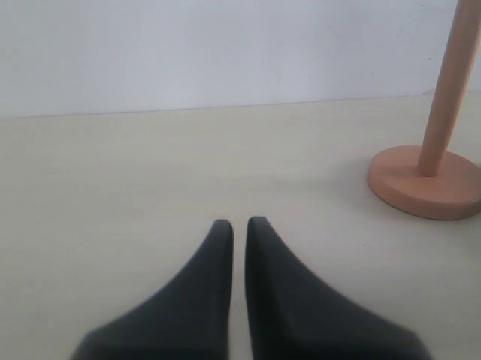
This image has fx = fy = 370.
To be in line with the wooden holder near (x=425, y=184), the fingertips should slide twenty-one centimetres to the right.
The z-distance from the camera to the wooden holder near (x=425, y=184) is forty-two centimetres.
